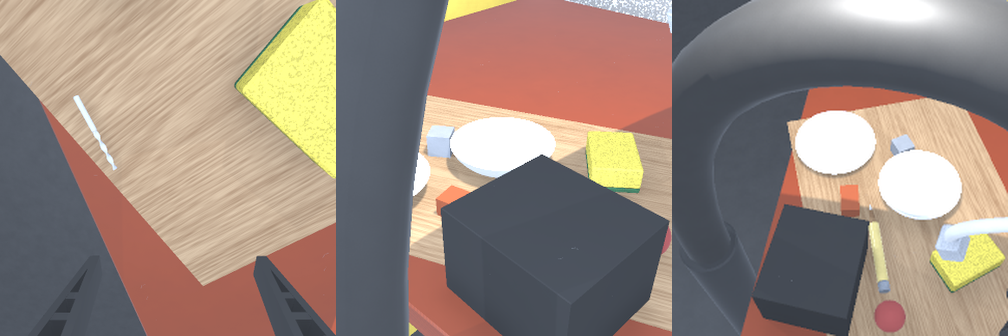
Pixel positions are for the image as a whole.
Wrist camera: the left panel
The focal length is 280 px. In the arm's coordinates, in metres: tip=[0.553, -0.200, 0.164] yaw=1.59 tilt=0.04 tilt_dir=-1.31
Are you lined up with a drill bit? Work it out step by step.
Drill bit: pixel (93, 129)
Spot straight below the gripper: (178, 167)
Offset right in the picture ≈ -0.063 m
Offset up in the picture ≈ 0.030 m
Picture right, in the arm's axes = (cos(yaw), sin(yaw)) = (cos(1.59), sin(1.59)) = (-0.019, 1.000)
Picture up, in the arm's axes = (-sin(yaw), cos(yaw)) = (-1.000, -0.019)
Move = offset right * picture right + offset up * picture up = -0.063 * (-0.019, 1.000) + 0.030 * (-1.000, -0.019) = (-0.029, -0.064) m
Goal = tip + move = (0.553, -0.200) + (-0.029, -0.064) = (0.524, -0.264) m
Length of the move = sqrt((-0.029)^2 + (-0.064)^2) = 0.070 m
Lined up (within 0.02 m)? 0.070 >= 0.02, so no
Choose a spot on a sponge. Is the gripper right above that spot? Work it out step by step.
Sponge: pixel (325, 88)
Spot straight below the gripper: (178, 167)
Offset right in the picture ≈ 0.084 m
Offset up in the picture ≈ 0.064 m
Picture right, in the arm's axes = (cos(yaw), sin(yaw)) = (cos(1.59), sin(1.59)) = (-0.019, 1.000)
Picture up, in the arm's axes = (-sin(yaw), cos(yaw)) = (-1.000, -0.019)
Move = offset right * picture right + offset up * picture up = 0.084 * (-0.019, 1.000) + 0.064 * (-1.000, -0.019) = (-0.066, 0.083) m
Goal = tip + move = (0.553, -0.200) + (-0.066, 0.083) = (0.487, -0.117) m
Length of the move = sqrt((-0.066)^2 + 0.083^2) = 0.106 m
Lined up (within 0.02 m)? 0.106 >= 0.02, so no
